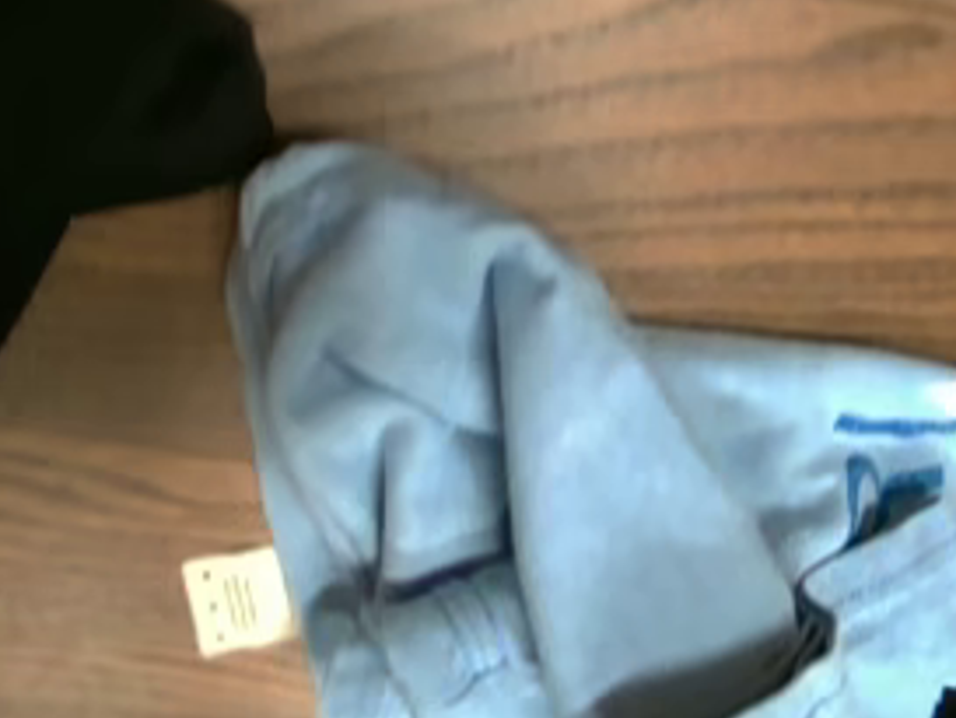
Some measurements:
> Relative to the blue fabric seen at (660, 544), is the little white tag on the left or the right in the image?
a: right
b: left
b
> Estimate the width of the little white tag: is it above 0.38 inches?
a: Yes
b: No
a
